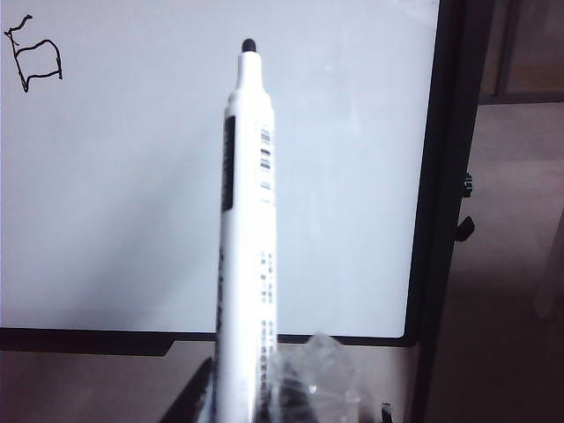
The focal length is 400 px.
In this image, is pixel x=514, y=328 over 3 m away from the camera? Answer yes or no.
no
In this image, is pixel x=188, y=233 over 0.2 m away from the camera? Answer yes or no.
yes
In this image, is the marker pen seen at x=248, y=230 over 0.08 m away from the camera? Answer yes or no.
yes
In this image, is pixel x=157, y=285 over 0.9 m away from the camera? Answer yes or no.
no
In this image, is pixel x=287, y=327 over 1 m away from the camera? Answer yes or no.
no
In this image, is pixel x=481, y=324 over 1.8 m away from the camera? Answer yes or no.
no
